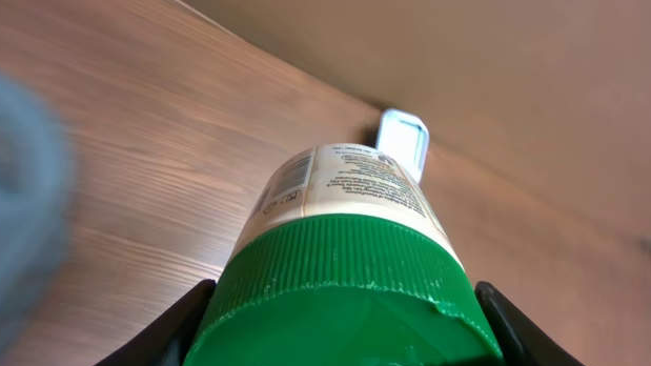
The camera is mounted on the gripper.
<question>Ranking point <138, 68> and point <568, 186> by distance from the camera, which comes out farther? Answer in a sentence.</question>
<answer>Point <568, 186> sits farther back.</answer>
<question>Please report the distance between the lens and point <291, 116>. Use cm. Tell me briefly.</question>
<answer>Estimated at 60.4cm.</answer>
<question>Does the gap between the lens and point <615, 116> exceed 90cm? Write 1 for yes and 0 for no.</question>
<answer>0</answer>
